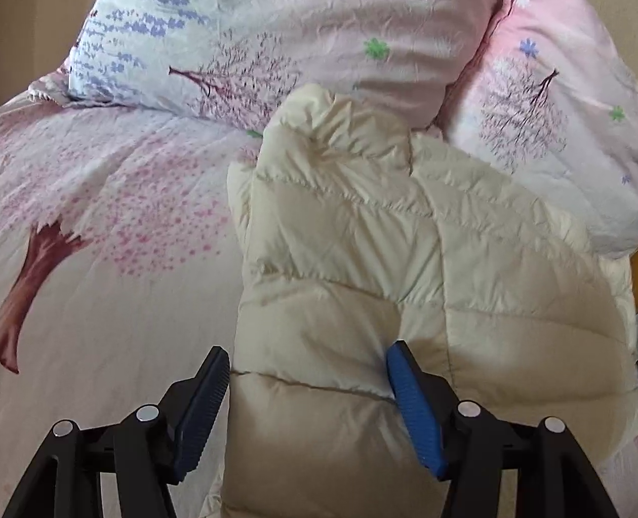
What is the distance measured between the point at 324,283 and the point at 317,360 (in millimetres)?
31

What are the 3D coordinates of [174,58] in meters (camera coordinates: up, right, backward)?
(0.173, -0.122, -0.206)

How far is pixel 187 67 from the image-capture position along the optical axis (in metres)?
0.213

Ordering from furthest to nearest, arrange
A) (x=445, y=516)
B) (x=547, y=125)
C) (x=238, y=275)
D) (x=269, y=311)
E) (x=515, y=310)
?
(x=547, y=125)
(x=238, y=275)
(x=515, y=310)
(x=269, y=311)
(x=445, y=516)

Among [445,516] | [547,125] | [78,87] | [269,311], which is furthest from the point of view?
[547,125]

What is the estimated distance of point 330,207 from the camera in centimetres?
13.7

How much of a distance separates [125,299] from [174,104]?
19.6cm

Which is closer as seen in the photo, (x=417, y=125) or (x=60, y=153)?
(x=60, y=153)

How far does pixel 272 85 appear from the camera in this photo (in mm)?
231

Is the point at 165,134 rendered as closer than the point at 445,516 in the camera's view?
No

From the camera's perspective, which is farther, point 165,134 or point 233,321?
point 165,134

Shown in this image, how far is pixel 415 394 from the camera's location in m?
0.083

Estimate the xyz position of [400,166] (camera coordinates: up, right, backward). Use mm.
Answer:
(56, 49, -178)

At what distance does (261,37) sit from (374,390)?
261 millimetres

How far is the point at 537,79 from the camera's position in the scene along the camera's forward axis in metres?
0.245

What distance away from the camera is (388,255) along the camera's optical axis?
0.439ft

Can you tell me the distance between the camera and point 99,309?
131 millimetres

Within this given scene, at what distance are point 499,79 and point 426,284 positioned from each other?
0.976 feet

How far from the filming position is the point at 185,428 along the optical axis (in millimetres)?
67

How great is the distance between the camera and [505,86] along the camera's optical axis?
0.266 meters

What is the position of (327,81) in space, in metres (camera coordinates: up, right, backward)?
(0.150, 0.008, -0.234)

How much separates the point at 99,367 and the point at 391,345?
13.3 cm
